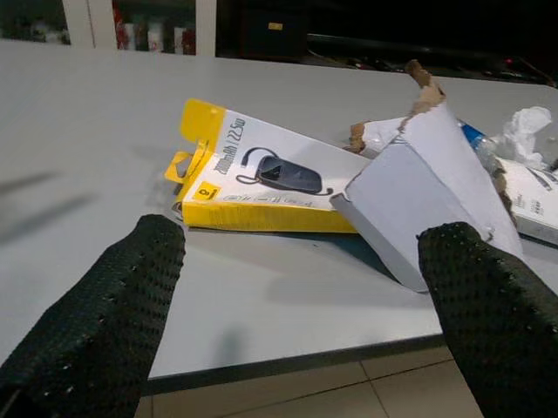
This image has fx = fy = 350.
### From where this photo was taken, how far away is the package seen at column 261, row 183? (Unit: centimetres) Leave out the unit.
28.8

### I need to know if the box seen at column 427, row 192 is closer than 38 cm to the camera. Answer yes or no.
Yes.

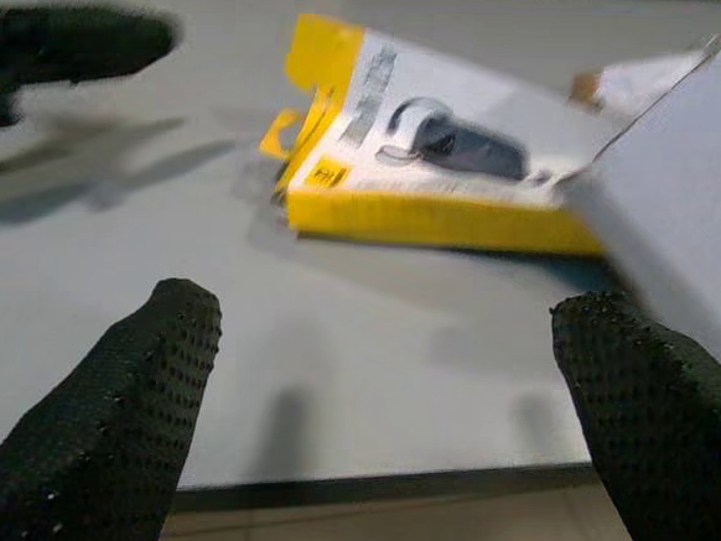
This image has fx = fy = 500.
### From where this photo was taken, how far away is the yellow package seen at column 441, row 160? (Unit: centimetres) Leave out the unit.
23.3

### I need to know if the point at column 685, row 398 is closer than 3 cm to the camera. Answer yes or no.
No.

